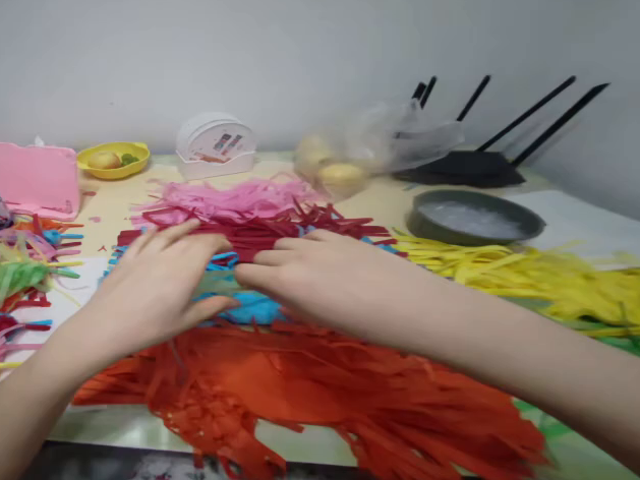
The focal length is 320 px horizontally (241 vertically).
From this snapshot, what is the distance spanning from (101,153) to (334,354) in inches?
27.50

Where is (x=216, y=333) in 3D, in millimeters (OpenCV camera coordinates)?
(-119, 163, 421)

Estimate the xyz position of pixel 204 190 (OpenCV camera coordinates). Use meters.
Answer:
(-0.218, -0.144, 0.684)

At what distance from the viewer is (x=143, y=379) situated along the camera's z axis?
1.116 ft

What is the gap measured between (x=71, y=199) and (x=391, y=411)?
62.6 centimetres

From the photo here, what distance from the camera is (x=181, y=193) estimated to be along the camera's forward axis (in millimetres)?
650

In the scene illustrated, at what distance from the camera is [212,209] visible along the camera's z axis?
2.042 ft

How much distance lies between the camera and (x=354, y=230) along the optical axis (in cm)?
68.4

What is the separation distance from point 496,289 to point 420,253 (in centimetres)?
10.4

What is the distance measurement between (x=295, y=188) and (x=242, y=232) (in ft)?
0.685

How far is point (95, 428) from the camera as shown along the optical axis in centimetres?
30.6

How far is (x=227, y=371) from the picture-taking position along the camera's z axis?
389mm

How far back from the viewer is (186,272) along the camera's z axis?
0.212 m

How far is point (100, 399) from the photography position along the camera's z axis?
318 millimetres

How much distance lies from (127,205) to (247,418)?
0.518 metres

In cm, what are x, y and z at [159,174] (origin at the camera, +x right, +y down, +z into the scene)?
(-34.7, -21.5, 72.0)

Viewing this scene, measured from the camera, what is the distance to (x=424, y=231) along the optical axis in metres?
0.706
